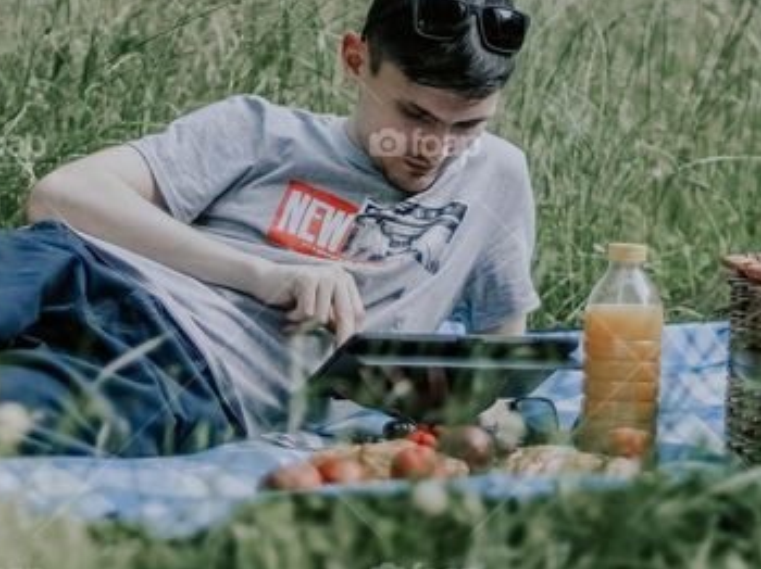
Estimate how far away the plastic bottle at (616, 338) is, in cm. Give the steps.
Edge pixels: (627, 243), (617, 456)
True size ~ 31.4 cm
Apparent size = sqrt((627 - 617)**2 + (456 - 243)**2) = 213 px
Focal length ~ 1970 px
Distance from the camera = focal length * true size / apparent size = 1970 * 31.4 / 213 = 290.4 cm
